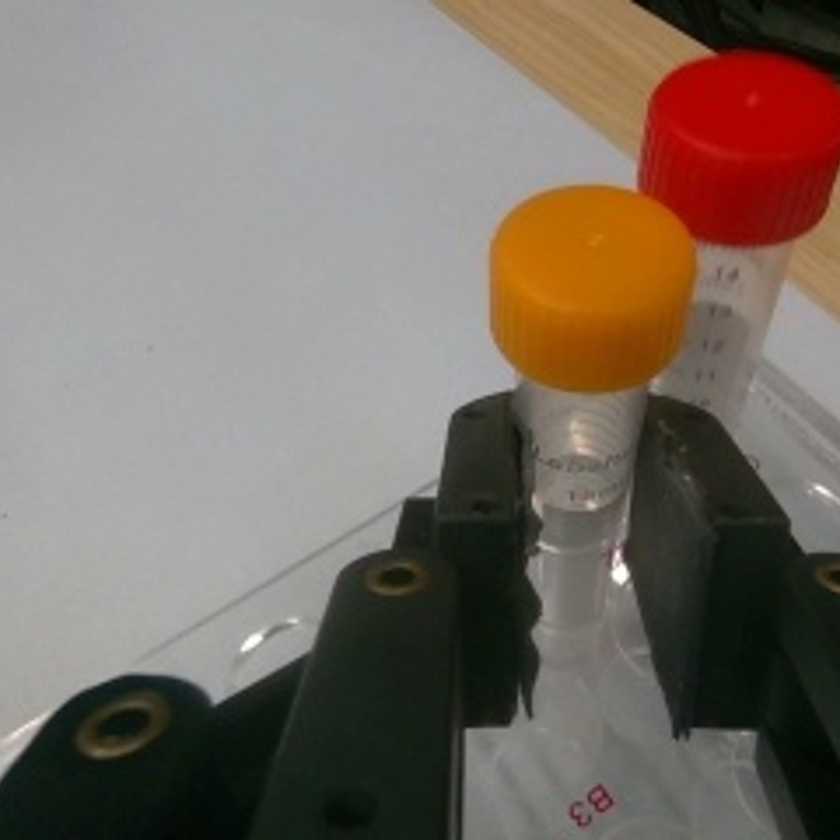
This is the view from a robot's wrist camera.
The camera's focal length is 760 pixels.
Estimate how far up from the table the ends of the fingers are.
7.7 centimetres

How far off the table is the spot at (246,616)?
0.0 centimetres

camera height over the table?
17.4 centimetres

